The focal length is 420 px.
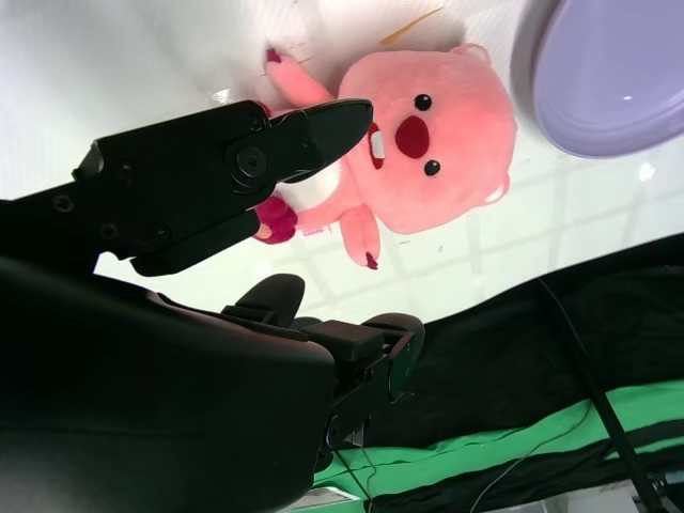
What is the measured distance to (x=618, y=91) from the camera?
0.33 m

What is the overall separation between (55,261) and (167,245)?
18mm

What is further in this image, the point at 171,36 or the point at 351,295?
the point at 351,295

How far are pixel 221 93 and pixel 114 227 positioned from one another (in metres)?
0.25

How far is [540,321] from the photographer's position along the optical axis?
0.83m

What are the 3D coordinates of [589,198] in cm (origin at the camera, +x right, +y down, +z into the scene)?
(25.3, -6.3, 43.2)

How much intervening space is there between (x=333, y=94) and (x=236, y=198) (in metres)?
0.25

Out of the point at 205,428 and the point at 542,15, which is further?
the point at 542,15

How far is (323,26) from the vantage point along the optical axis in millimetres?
270

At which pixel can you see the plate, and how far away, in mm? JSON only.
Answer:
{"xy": [609, 76], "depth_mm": 319}

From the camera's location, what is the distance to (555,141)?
332 mm

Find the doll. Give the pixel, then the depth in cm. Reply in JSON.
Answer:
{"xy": [428, 138], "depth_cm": 24.4}

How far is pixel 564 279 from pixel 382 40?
2.247 feet

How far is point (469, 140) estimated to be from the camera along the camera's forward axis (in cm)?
24.5

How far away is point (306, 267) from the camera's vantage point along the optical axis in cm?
44.7

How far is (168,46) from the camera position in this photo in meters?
0.26

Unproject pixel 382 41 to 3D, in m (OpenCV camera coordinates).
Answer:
(0.025, -0.147, 0.282)

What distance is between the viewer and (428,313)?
1.827 feet

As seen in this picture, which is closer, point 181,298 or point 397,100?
point 397,100
